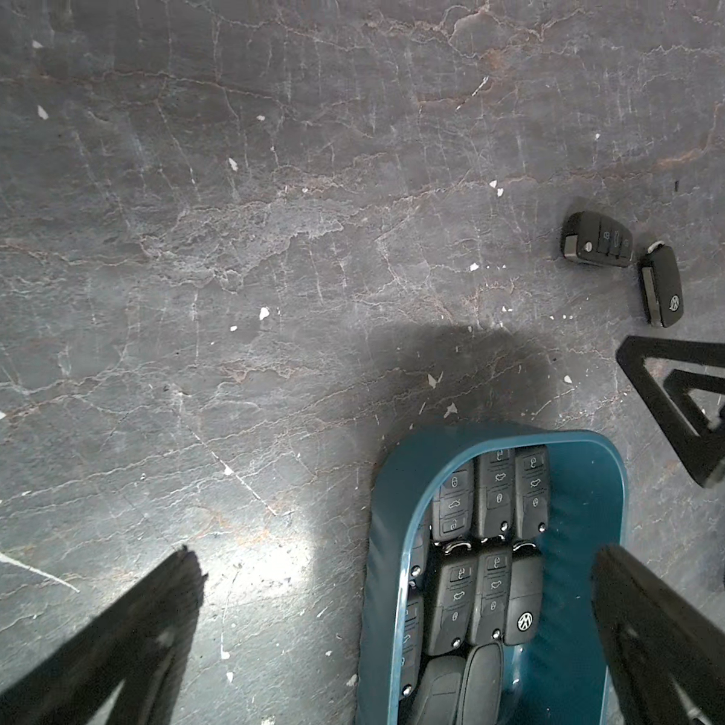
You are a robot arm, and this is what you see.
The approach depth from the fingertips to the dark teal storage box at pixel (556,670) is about one hundred two millimetres.
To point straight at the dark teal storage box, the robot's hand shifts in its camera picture down.
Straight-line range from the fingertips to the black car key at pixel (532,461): two hundred nine millimetres.
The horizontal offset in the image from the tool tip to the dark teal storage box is one hundred seventeen millimetres to the right.
